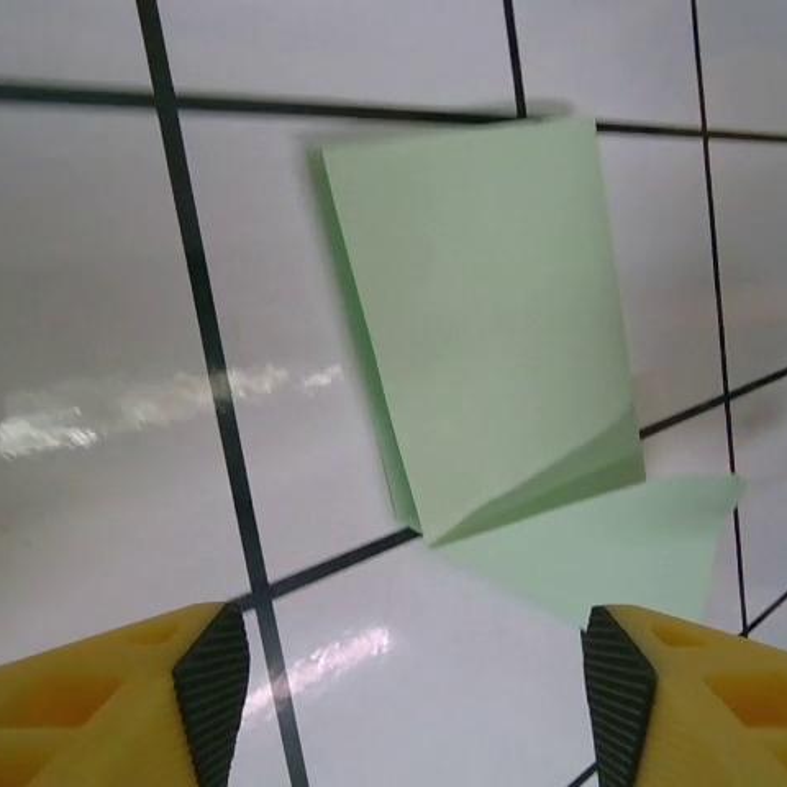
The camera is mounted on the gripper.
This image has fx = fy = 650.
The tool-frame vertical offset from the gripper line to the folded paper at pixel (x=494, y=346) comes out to 0.7 cm up.
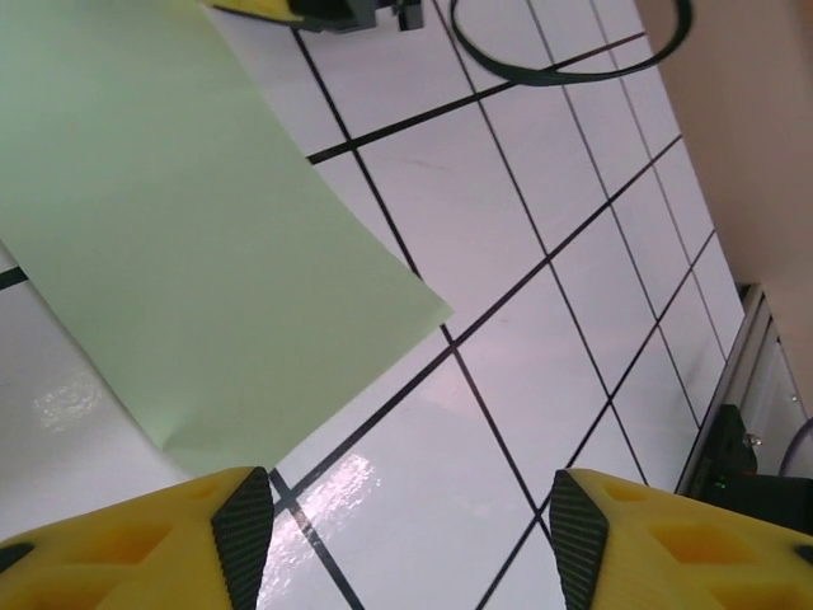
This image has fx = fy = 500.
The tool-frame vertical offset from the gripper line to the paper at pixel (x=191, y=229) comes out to 2.3 cm up.
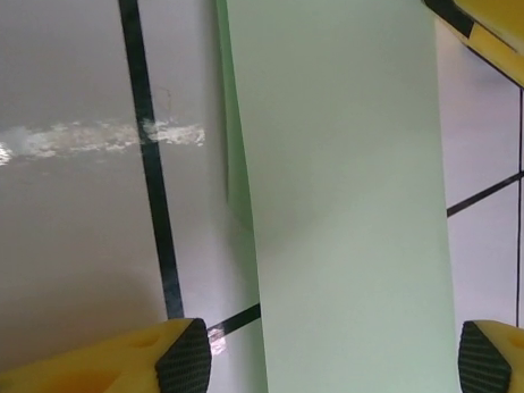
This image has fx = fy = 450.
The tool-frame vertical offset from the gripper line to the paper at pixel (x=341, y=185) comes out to 0.9 cm up.
